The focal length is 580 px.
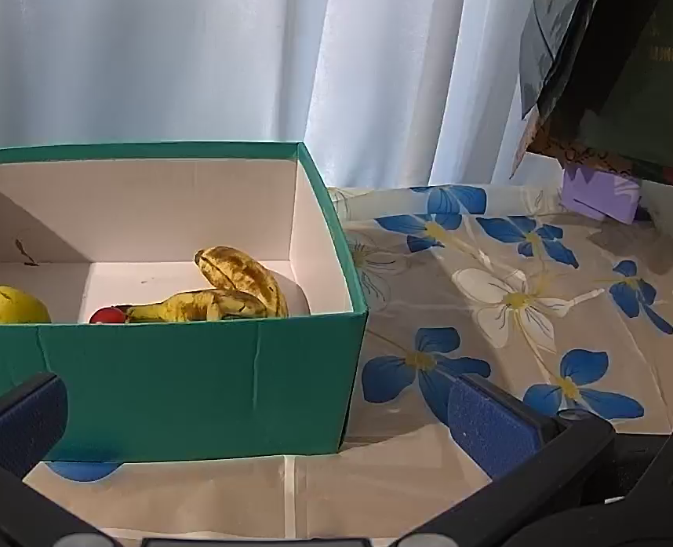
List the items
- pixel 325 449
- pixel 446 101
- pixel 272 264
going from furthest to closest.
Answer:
pixel 446 101, pixel 272 264, pixel 325 449

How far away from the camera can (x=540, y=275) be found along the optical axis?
52.4 cm

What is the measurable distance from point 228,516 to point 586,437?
0.842 feet

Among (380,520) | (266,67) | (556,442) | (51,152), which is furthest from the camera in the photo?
(266,67)

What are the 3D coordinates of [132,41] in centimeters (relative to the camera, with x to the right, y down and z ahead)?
(-18.9, -21.9, 49.9)

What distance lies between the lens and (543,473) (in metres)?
0.075

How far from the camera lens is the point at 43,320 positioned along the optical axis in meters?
0.339

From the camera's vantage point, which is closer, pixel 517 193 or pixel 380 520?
pixel 380 520

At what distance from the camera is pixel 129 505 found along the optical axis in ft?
0.947

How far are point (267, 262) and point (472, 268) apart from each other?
185mm

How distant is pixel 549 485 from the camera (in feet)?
0.235

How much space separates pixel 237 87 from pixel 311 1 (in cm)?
11.5

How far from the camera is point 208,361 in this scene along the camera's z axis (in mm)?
276

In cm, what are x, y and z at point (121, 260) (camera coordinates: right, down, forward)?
(-17.8, -1.0, 46.6)

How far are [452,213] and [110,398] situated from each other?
1.337 feet

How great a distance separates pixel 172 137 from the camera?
1.886 ft

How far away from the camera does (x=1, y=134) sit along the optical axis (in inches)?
19.43

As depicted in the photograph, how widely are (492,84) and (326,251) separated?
1.206 feet

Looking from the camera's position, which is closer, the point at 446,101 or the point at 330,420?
the point at 330,420

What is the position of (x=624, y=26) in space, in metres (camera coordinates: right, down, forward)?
(0.217, -0.174, 0.364)

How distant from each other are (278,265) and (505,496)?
430 mm

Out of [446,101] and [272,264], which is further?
[446,101]

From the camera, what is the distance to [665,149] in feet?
1.244
